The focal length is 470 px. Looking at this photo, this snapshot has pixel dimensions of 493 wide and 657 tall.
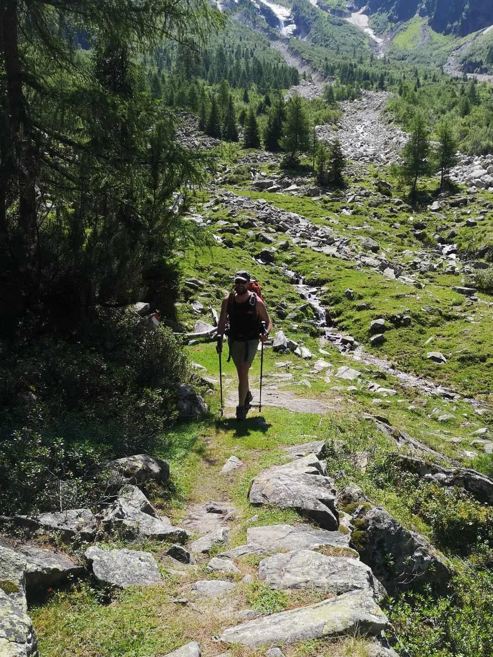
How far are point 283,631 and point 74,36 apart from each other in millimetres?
10998

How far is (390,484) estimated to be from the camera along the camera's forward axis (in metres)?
7.91

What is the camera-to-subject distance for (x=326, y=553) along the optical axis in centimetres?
522

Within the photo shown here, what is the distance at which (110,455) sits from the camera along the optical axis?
661cm

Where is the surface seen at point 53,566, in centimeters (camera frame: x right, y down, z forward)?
(-169, 210, 416)

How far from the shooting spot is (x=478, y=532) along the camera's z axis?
7447 mm

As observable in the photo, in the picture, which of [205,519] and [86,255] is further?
[86,255]

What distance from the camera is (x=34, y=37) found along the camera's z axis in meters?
9.46

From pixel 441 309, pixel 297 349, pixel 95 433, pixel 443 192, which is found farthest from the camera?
pixel 443 192

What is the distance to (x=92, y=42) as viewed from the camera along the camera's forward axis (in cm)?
1020

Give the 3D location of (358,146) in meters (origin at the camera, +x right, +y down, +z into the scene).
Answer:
(18.52, -29.96, 76.89)

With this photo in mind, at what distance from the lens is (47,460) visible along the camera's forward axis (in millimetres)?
5725

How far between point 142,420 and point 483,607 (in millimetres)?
5824

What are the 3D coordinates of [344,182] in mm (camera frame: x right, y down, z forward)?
(11070, -16436, 52565)

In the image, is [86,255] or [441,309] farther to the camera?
[441,309]

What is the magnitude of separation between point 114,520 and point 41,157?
7.08 metres

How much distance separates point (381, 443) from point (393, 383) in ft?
21.3

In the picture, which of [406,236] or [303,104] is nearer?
[406,236]

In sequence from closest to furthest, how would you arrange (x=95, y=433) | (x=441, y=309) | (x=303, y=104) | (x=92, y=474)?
1. (x=92, y=474)
2. (x=95, y=433)
3. (x=441, y=309)
4. (x=303, y=104)

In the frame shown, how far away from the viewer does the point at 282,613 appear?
162 inches

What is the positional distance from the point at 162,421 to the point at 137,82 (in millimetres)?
10216

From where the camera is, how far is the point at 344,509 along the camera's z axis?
6693mm

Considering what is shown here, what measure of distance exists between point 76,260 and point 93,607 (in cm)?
674
